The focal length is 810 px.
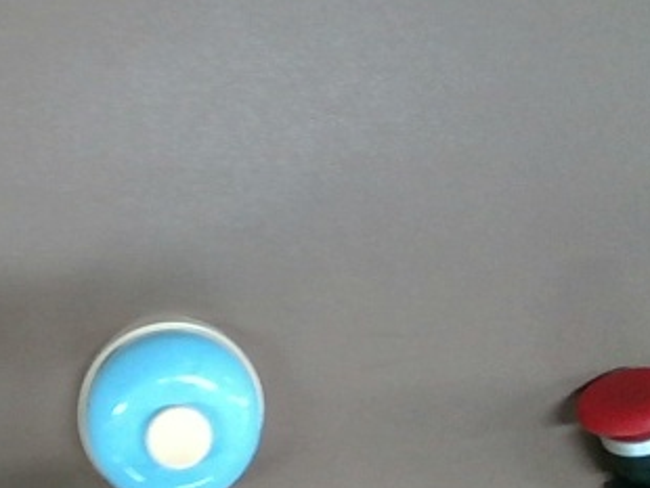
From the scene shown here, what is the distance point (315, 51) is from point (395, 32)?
0.030m

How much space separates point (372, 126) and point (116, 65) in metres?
0.094

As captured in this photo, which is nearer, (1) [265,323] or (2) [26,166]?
(2) [26,166]

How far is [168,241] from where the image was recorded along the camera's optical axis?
282 mm

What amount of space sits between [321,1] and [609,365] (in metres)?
0.175

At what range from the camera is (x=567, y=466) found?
32.6 centimetres

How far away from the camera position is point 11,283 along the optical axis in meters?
0.269

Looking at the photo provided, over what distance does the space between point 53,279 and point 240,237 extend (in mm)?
67

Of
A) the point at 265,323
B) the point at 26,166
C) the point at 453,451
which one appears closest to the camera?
the point at 26,166

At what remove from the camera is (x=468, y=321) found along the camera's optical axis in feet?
1.025

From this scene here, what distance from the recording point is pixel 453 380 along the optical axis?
31.2 cm

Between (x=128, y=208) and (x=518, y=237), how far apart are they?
144 millimetres

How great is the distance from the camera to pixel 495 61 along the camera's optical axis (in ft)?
1.013

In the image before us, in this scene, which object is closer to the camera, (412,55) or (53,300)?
(53,300)

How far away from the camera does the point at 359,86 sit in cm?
29.7

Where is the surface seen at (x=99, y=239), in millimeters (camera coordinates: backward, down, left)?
(-276, -1, 79)

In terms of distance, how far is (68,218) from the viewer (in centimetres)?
27.3

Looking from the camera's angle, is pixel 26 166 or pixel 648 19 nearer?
pixel 26 166

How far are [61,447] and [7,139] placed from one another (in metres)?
0.110

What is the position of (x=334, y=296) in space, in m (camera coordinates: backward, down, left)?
(-0.299, 0.019, -0.003)

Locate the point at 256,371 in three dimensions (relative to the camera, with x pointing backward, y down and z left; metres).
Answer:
(-0.293, 0.046, 0.025)

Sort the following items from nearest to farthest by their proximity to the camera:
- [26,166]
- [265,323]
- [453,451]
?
[26,166] < [265,323] < [453,451]

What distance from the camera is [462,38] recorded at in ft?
1.001
